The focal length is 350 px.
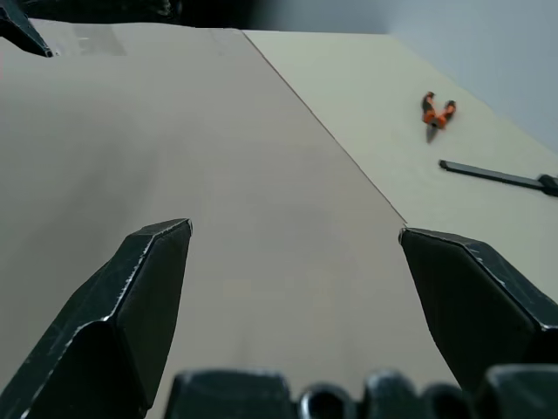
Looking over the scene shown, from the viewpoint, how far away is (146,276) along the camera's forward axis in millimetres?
67

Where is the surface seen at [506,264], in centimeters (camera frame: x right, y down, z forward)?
(4.6, 1.2, 6.9)

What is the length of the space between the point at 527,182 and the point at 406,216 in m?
0.22

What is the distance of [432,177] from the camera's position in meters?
0.45

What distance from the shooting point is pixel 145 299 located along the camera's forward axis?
0.216 ft

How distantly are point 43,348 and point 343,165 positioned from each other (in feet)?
1.32

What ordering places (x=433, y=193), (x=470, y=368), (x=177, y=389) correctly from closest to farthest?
(x=177, y=389) < (x=470, y=368) < (x=433, y=193)

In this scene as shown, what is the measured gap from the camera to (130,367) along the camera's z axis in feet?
0.20

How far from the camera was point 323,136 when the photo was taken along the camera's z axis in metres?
0.47

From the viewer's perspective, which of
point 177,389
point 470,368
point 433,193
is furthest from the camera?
point 433,193

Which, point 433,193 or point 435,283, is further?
point 433,193

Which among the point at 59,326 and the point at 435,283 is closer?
the point at 59,326

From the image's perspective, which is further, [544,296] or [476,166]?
[476,166]

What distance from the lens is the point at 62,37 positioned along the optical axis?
51.5cm

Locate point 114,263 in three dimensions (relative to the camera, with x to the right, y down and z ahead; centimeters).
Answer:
(-3.2, 1.1, 6.7)

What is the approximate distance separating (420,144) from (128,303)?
1.672 ft

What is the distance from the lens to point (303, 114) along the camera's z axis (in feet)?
1.64

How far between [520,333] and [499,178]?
491 millimetres

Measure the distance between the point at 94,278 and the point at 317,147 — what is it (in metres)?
0.40

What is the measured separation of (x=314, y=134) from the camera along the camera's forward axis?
1.536ft

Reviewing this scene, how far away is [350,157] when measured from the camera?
1.467 ft

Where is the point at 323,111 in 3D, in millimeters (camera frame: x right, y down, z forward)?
(73, -142, 519)
